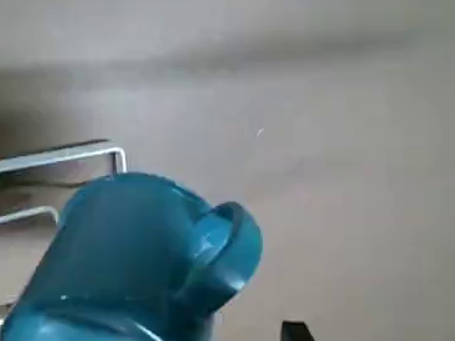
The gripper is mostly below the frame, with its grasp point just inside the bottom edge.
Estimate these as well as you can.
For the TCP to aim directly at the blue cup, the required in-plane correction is 8 mm to the left and 11 mm up.
